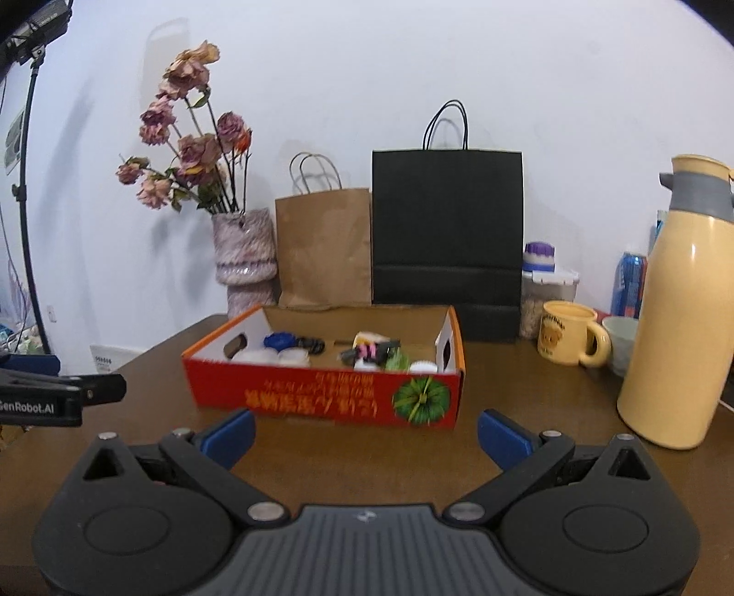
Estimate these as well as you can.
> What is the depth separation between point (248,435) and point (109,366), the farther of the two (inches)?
36.3 inches
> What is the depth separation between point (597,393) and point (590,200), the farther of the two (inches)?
6.4 inches
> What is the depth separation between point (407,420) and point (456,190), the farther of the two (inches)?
6.3 inches
